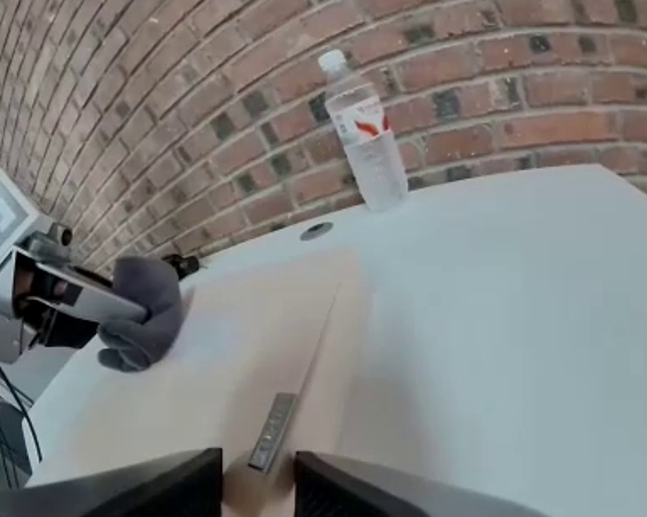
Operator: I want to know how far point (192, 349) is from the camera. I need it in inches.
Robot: ~6.0 in
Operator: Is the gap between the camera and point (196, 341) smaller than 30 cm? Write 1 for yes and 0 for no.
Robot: 1
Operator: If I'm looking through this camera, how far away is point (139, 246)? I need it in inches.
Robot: ~26.3 in
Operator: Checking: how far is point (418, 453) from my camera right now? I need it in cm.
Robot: ~11.8 cm
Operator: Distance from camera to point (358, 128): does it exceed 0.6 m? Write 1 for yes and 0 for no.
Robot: 0
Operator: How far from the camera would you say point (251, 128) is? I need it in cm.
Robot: ~45.3 cm
